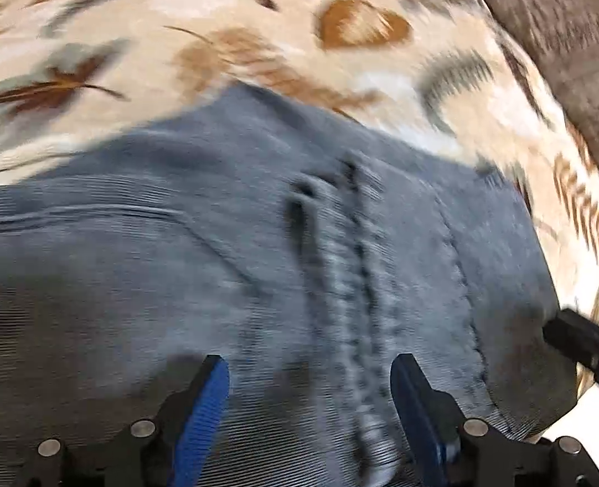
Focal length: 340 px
Query: How far back from the lens is the point at (506, 56), in mm? Leave out the unit.
Result: 403
Query: Let me check the distance from the point at (41, 219) to the point at (427, 320). [mm] Leave out the unit.
Result: 187
Query: Can you estimate how far the point at (506, 56) is from the point at (430, 477), in mm? Leave out the unit.
Result: 572
Query: Find the real distance, not the image one, between the point at (374, 135) and the point at (578, 244). [mm] Leave out the unit.
Result: 242
